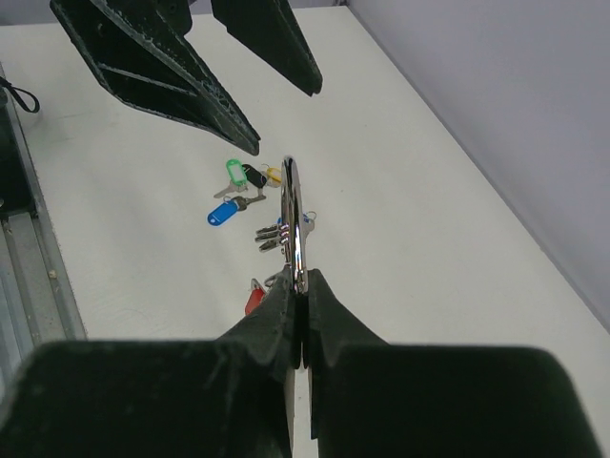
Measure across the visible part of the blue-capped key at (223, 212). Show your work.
True size ≈ 4.7 cm
Opposite edges: (210, 223), (235, 203)
Size in pixels = √((235 - 210)² + (223 - 203)²) = 32 px
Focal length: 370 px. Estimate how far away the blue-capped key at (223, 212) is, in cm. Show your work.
Distance = focal length × true size / size in pixels = 370 × 4.7 / 32 = 54.3 cm
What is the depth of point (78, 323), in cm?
41.1
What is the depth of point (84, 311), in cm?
41.8
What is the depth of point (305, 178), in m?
0.59
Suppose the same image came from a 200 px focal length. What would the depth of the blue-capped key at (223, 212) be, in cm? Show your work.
Distance = focal length × true size / size in pixels = 200 × 4.7 / 32 = 29.4 cm
